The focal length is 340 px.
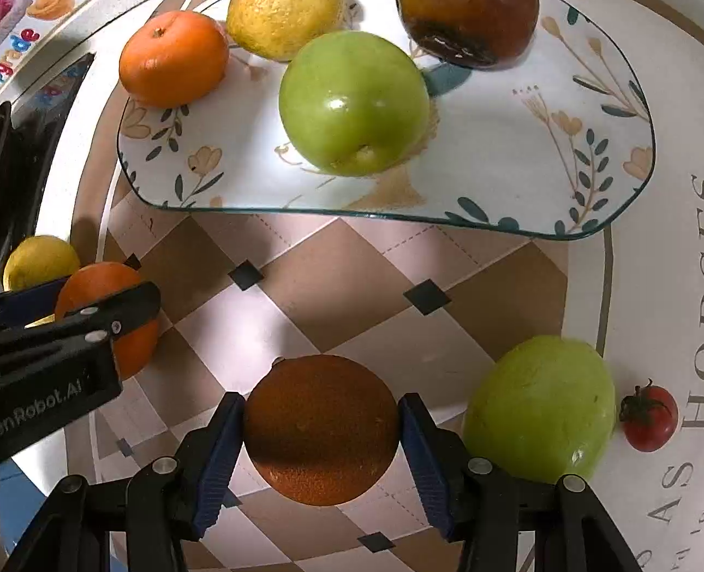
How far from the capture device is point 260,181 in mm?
142

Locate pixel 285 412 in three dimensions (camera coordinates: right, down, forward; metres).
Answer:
(-0.019, 0.036, 0.090)

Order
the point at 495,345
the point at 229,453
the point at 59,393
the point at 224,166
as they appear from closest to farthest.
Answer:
the point at 59,393, the point at 229,453, the point at 495,345, the point at 224,166

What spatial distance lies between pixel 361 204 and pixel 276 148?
62 mm

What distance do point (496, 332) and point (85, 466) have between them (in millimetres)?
298

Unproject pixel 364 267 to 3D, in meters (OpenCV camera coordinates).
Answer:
(0.005, -0.008, 0.143)

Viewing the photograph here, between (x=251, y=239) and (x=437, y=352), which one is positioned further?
(x=251, y=239)

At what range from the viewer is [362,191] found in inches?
4.93

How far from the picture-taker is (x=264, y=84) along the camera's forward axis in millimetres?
154

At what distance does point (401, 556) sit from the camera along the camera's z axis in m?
0.126

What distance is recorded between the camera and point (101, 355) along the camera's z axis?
0.072 meters

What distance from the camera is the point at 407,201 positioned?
0.390ft

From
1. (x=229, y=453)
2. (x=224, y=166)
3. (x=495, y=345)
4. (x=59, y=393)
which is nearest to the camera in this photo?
(x=59, y=393)

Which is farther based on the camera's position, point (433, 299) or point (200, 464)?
point (433, 299)

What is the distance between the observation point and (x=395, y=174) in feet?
0.432

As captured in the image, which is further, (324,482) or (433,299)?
(433,299)

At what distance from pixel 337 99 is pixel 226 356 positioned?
0.406 feet

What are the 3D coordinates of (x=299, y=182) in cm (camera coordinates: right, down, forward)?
(-2.1, -4.4, 13.6)

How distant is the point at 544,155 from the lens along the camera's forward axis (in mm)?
121

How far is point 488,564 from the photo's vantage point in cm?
4.1

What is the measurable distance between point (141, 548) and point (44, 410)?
0.046m

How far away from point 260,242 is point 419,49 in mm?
128
